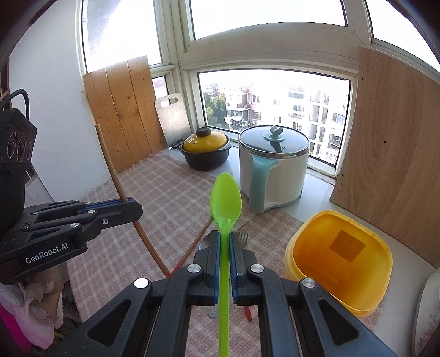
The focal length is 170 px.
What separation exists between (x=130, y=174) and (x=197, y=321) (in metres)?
0.573

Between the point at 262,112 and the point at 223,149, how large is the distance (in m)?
0.234

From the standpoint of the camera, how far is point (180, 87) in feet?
2.178

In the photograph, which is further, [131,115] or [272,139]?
[131,115]

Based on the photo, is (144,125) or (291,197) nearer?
(291,197)

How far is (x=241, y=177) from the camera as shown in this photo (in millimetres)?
430

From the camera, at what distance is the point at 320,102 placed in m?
0.392

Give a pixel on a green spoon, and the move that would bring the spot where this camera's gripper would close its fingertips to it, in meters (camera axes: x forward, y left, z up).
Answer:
(225,203), offset (-0.002, -0.002, 0.027)

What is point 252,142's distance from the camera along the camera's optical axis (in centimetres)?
35.4

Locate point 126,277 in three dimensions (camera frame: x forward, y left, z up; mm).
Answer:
(288, 205, -186)

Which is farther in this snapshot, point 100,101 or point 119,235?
point 100,101

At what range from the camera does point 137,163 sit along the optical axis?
668 millimetres

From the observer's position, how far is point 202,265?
86 millimetres

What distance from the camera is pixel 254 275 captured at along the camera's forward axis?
7.4 cm

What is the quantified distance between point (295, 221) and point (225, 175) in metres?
0.295

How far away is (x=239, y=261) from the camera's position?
0.283 feet

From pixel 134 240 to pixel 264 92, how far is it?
612mm

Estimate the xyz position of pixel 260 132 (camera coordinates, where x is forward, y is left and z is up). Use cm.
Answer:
(39.0, -9.5, 14.4)
